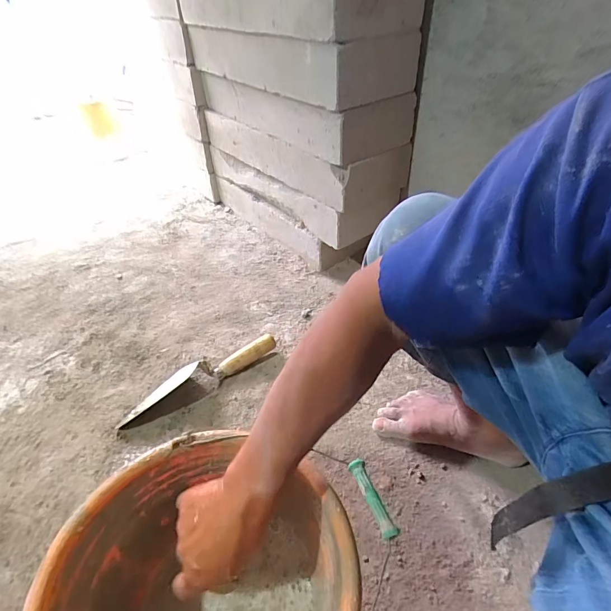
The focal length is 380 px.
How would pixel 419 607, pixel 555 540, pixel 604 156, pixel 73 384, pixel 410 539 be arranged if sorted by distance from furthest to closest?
pixel 73 384, pixel 410 539, pixel 419 607, pixel 555 540, pixel 604 156

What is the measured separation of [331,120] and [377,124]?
0.118 metres

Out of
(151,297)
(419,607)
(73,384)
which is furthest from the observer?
(151,297)

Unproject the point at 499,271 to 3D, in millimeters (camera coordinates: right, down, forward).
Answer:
(123, -21, 239)

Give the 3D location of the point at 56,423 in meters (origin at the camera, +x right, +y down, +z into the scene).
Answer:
(-0.445, 0.211, 0.671)

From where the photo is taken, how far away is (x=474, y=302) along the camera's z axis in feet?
0.859

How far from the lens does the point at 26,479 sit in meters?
0.597

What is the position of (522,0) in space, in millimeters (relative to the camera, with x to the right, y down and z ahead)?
(318, -447, 551)

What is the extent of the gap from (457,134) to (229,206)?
738 millimetres

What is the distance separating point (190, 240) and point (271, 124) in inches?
17.09

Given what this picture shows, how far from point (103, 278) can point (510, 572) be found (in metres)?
1.016

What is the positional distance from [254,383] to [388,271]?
1.557 ft

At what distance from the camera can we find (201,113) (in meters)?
1.055

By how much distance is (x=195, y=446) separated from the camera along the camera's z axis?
1.399 ft

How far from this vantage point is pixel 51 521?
0.547 m

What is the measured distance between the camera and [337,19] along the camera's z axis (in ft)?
1.865

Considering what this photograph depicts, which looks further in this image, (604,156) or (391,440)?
(391,440)

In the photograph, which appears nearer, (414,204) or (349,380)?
(349,380)

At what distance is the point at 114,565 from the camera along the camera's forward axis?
412 millimetres

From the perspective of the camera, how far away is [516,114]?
631 millimetres

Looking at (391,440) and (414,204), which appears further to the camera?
(391,440)

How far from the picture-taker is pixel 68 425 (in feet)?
2.188

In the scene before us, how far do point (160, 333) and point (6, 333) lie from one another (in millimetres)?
353
